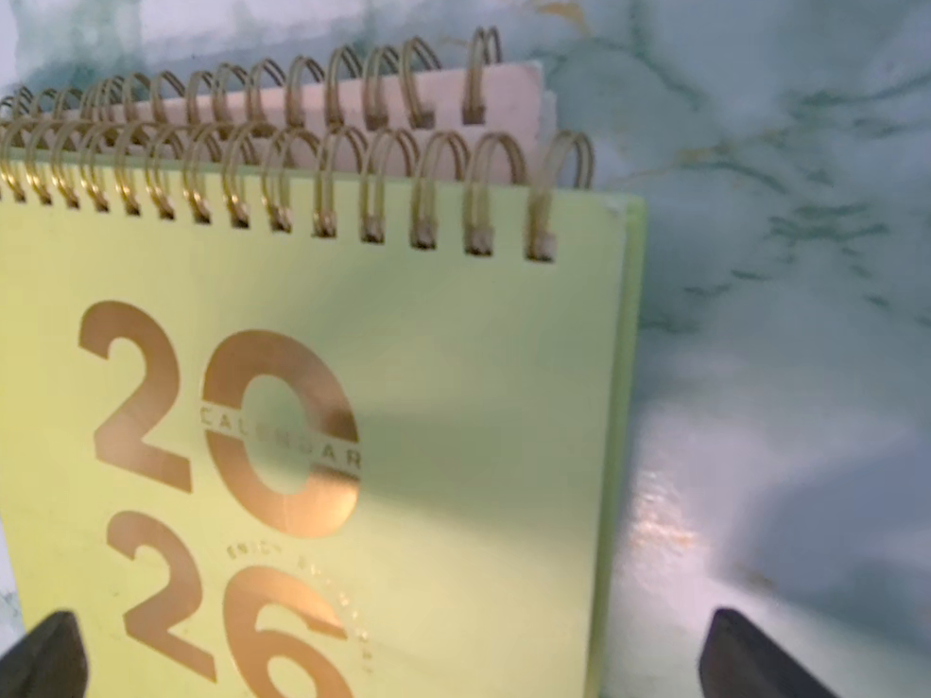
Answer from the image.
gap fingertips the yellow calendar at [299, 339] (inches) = 1.8
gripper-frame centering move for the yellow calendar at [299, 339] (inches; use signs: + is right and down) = (-0.5, -1.2)
